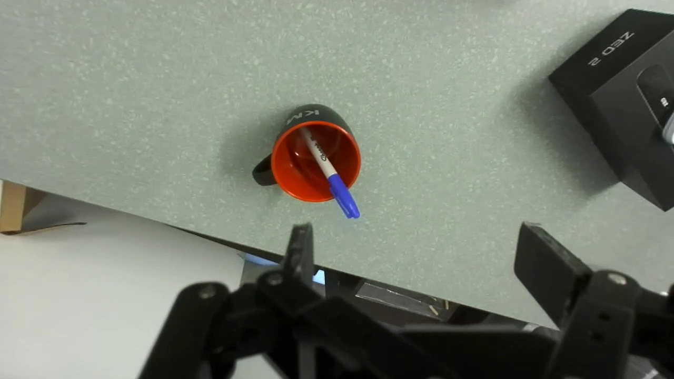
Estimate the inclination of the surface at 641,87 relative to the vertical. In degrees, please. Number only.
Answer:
89
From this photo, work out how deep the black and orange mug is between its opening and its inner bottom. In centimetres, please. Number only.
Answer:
7.5
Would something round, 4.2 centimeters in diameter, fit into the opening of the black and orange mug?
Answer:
Yes.
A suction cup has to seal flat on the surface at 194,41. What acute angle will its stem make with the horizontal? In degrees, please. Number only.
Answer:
90
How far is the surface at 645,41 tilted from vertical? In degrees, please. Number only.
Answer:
3
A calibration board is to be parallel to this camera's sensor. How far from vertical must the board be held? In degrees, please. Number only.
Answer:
60
